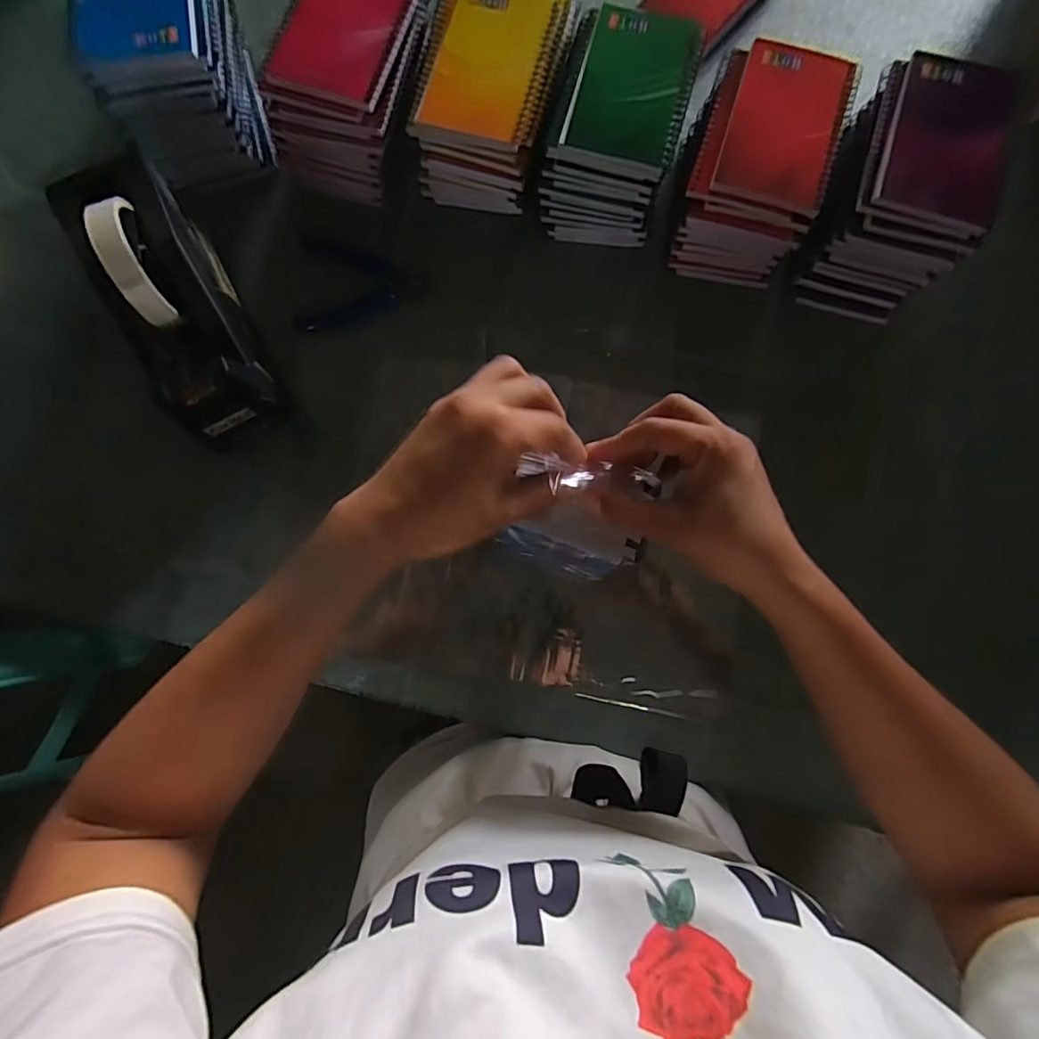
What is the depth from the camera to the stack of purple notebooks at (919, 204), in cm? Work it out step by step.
Edge pixels: (969, 60), (857, 319)
True size parallel to the image plane ≈ 22.1 cm
Apparent size = √((969 - 857)² + (319 - 60)²) = 282 px
Focal length ≈ 520 px
Distance = focal length · true size / apparent size = 520 · 22.1 / 282 = 40.8 cm
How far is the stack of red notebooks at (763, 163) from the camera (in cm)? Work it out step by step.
Edge pixels: (796, 45), (721, 283)
True size parallel to the image plane ≈ 20.3 cm
Apparent size = √((796 - 721)² + (283 - 45)²) = 250 px
Distance = focal length · true size / apparent size = 520 · 20.3 / 250 = 42.2 cm
